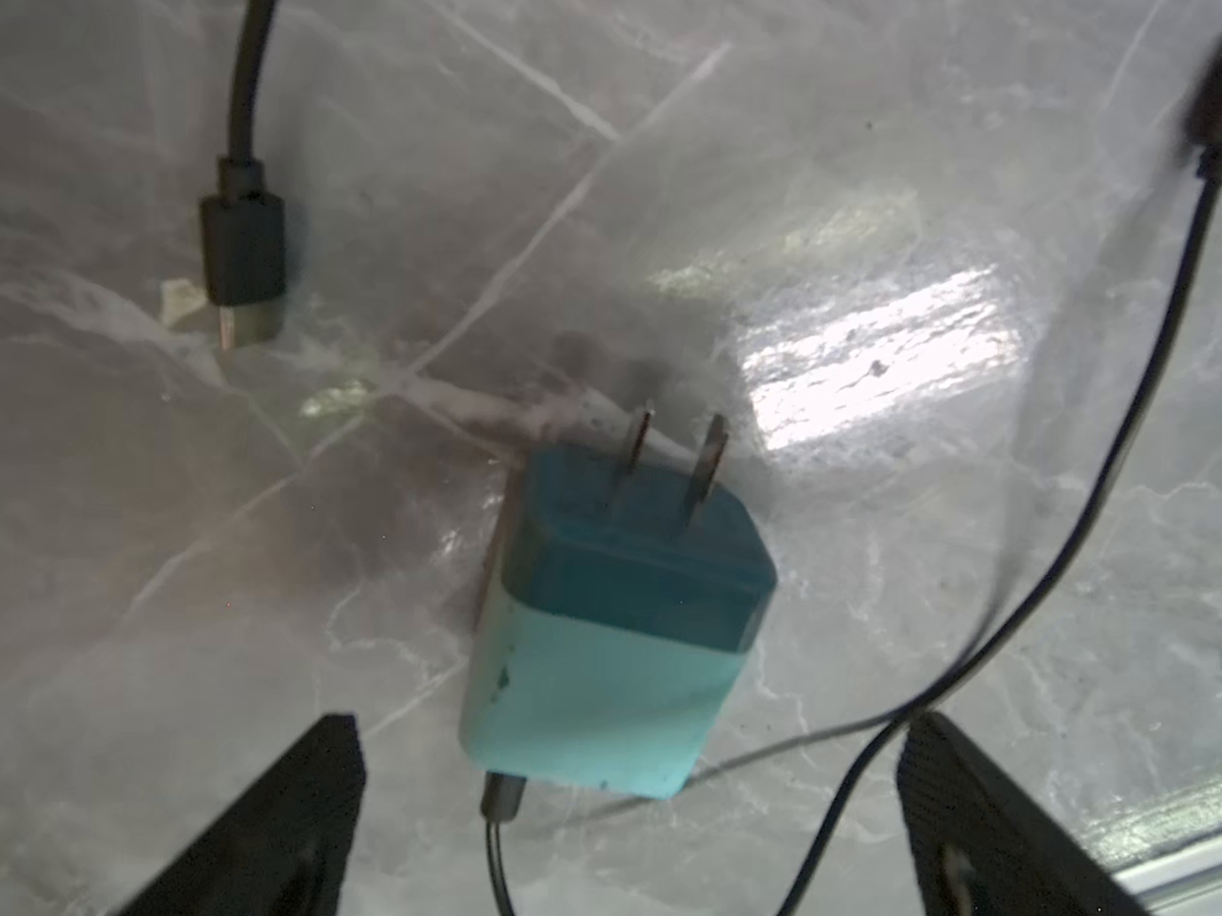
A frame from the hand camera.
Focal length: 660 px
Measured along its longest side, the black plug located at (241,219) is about 2.6 cm.
